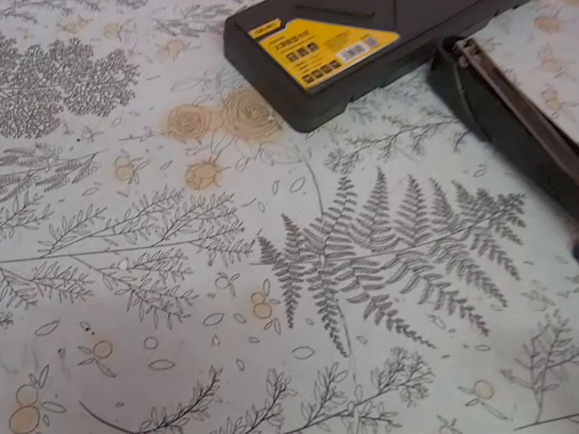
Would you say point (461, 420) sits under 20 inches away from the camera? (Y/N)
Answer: Y
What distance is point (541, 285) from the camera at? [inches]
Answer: 11.1 inches
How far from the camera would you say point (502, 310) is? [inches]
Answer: 10.7 inches
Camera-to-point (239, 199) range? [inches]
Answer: 11.2 inches
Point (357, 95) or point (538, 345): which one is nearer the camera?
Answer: point (538, 345)
